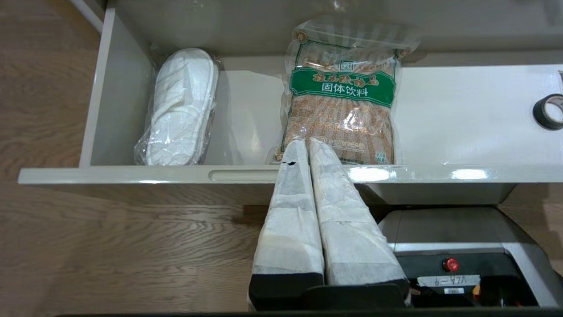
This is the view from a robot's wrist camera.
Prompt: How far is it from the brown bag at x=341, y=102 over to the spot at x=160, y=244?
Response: 71.1 centimeters

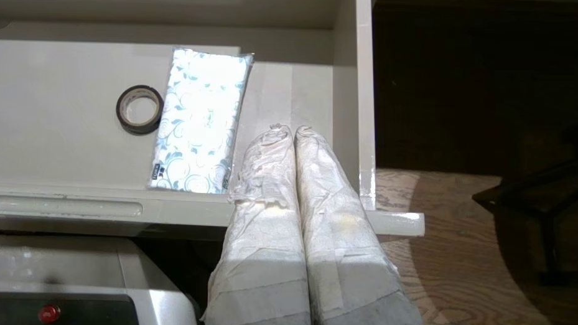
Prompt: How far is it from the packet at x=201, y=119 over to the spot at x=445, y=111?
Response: 68.5 centimeters

